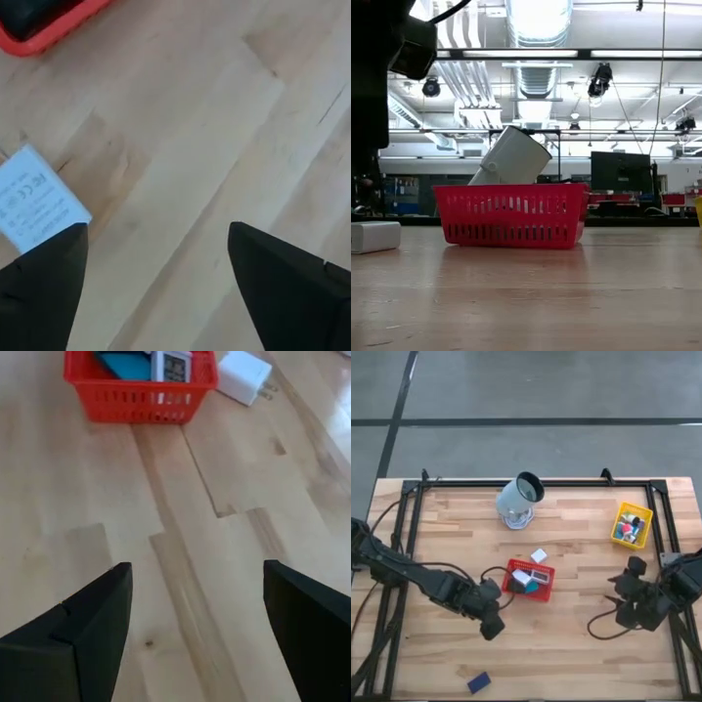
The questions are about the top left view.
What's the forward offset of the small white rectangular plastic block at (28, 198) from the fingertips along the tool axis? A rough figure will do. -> About 0.04 meters.
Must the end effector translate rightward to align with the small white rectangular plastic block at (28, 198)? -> No.
